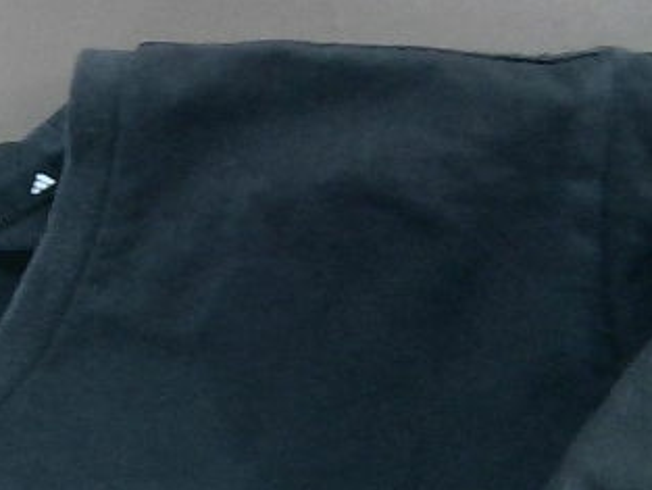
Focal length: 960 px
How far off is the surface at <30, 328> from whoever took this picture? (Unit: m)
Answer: Estimated at 0.265 metres.
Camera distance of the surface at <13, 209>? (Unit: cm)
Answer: It's roughly 26.4 centimetres from the lens.
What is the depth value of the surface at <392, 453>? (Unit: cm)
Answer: I'd estimate 24.0 centimetres.
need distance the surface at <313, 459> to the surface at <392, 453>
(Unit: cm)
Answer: Somewhere around 2.1 centimetres.
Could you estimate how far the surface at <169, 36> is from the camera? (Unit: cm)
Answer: It's about 27.9 centimetres away.
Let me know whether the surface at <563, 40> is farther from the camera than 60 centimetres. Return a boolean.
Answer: False
